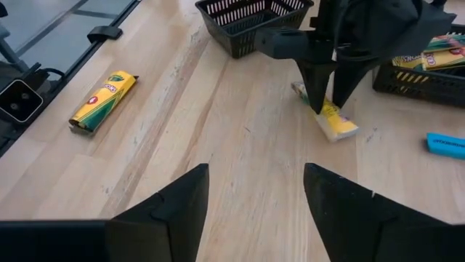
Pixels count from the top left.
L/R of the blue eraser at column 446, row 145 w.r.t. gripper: right
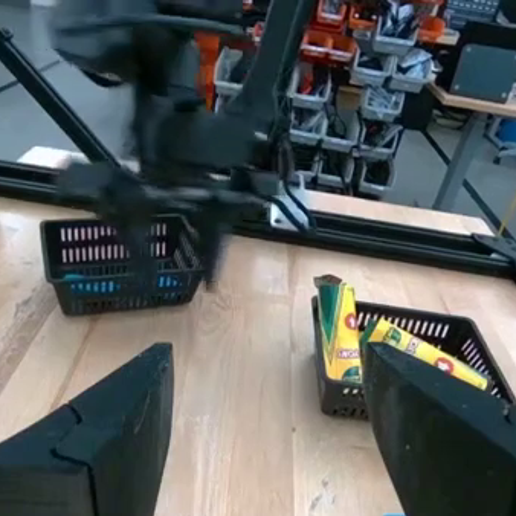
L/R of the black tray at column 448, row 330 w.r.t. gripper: right
